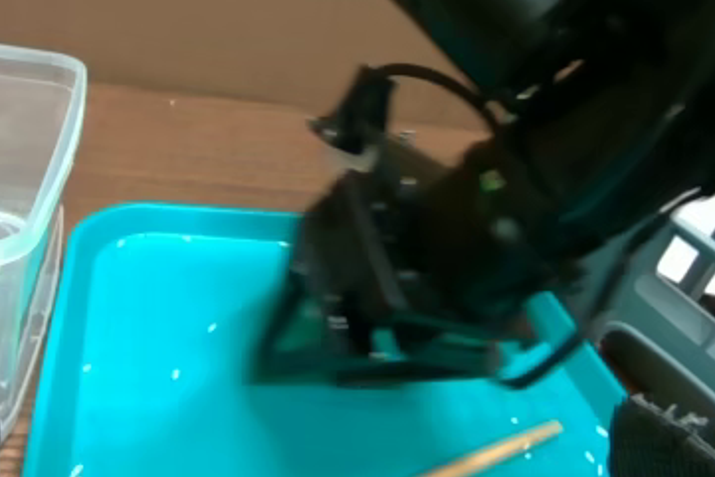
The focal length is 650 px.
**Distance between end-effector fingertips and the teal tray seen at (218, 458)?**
202 millimeters.

